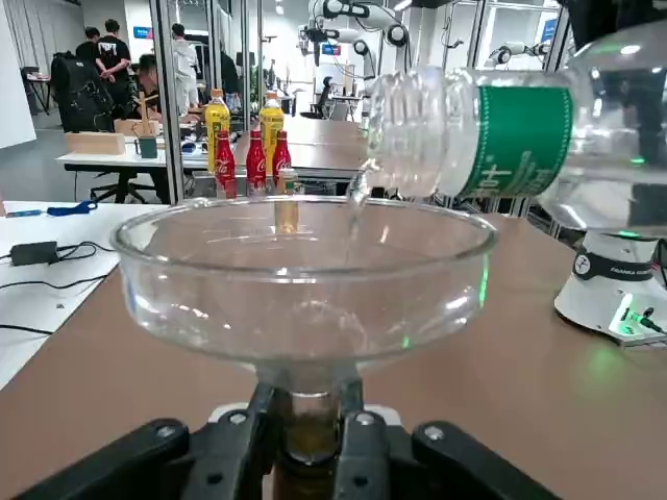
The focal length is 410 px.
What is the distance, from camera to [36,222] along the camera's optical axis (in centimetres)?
111.5

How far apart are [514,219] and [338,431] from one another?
1.435m

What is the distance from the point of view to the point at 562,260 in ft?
3.553

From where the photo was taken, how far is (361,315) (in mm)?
99

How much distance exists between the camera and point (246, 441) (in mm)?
100

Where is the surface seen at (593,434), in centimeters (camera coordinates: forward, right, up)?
(53.5, 34.5, -24.0)

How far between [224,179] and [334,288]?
104.8cm

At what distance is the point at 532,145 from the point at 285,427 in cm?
16.2

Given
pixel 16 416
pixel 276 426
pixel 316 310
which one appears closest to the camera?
pixel 316 310

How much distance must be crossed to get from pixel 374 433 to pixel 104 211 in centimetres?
134.5

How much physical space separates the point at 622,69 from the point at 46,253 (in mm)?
1082

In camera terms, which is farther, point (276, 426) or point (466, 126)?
point (466, 126)

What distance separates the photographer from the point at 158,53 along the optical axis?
1.185 meters

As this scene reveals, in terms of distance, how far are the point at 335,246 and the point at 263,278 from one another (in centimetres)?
10.7

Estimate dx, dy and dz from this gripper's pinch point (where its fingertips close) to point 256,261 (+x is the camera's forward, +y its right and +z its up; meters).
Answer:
(0.032, -0.028, 0.048)

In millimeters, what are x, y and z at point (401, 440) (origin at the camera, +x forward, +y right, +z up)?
(108, 18, -49)

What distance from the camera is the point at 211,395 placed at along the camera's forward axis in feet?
1.849

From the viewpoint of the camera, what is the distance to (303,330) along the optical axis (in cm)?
9.8

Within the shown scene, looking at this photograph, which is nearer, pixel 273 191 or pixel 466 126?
pixel 466 126

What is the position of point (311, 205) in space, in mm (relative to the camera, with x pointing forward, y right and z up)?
(204, -12, 25)

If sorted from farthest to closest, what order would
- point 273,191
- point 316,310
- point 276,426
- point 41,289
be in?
point 273,191
point 41,289
point 276,426
point 316,310

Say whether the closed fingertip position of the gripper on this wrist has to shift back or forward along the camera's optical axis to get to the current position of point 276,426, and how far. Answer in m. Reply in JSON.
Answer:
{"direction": "back", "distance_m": 0.024}

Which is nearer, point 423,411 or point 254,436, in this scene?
point 254,436

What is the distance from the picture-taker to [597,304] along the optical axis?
0.752m

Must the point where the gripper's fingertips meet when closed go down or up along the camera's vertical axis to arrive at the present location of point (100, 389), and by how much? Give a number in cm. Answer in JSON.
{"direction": "down", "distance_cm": 13.7}

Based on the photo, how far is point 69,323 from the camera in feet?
2.294

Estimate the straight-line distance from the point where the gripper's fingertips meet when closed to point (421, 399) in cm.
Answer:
47.2
